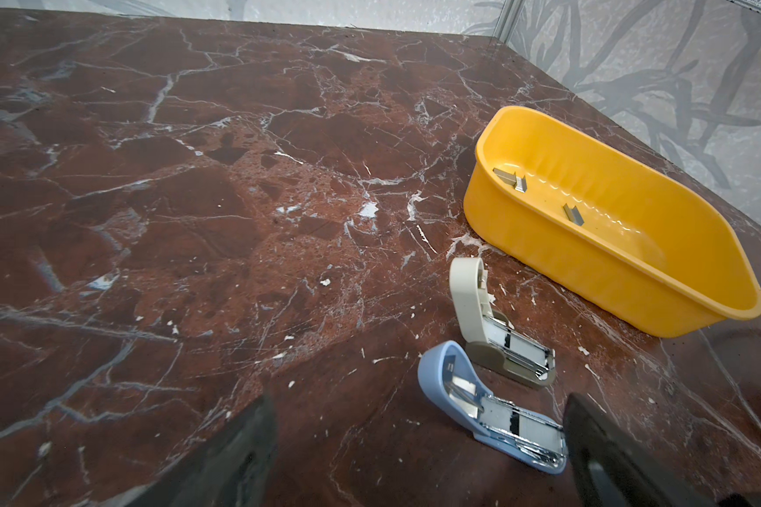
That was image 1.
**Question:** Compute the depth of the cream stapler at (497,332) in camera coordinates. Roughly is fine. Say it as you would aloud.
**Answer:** One hundred ninety-eight millimetres.

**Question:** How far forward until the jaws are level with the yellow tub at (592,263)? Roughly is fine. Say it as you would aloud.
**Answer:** One hundred thirty-three millimetres.

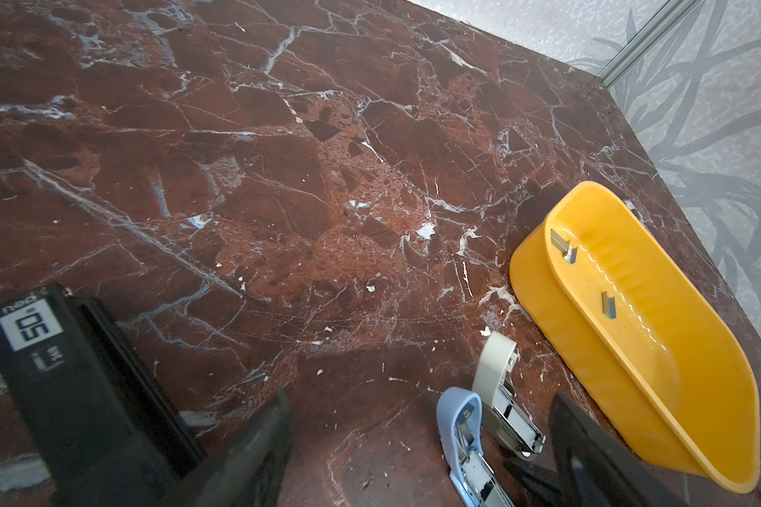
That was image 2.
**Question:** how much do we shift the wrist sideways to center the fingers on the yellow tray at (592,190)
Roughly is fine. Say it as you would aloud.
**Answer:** Right: one hundred eighty-seven millimetres.

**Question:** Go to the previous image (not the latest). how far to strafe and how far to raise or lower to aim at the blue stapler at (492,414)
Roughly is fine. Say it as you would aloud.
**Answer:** Right: forty-three millimetres / down: seventy-one millimetres.

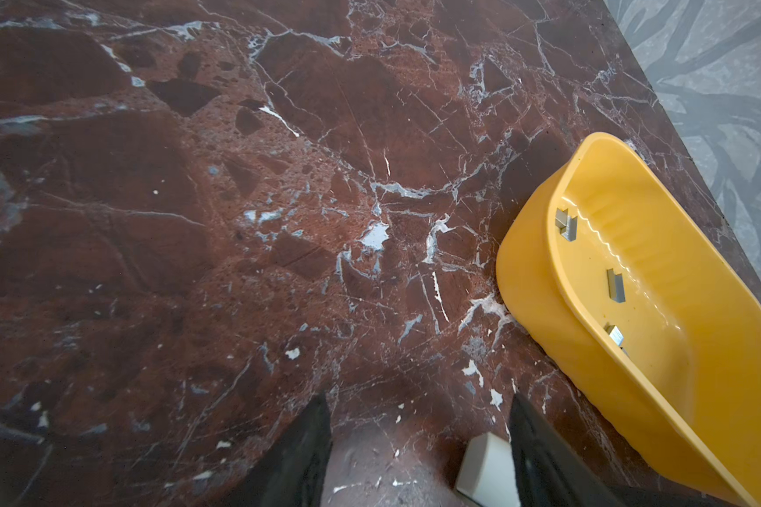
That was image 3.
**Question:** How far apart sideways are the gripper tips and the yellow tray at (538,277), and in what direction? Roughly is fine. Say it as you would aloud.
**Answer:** Right: seventy-two millimetres.

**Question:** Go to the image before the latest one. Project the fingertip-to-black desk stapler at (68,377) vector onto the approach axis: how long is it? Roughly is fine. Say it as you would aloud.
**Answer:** Twenty-one millimetres.

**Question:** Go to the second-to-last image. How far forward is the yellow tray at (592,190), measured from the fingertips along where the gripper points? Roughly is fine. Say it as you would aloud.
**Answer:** Two hundred thirty-nine millimetres.

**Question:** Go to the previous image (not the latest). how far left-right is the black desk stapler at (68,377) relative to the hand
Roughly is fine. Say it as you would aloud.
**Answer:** Left: one hundred thirty-six millimetres.

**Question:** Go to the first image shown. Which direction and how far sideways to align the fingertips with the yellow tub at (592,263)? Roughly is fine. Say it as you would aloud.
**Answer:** Right: one hundred thirty-five millimetres.

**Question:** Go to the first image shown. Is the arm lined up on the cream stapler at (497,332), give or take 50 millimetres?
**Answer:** Nope.

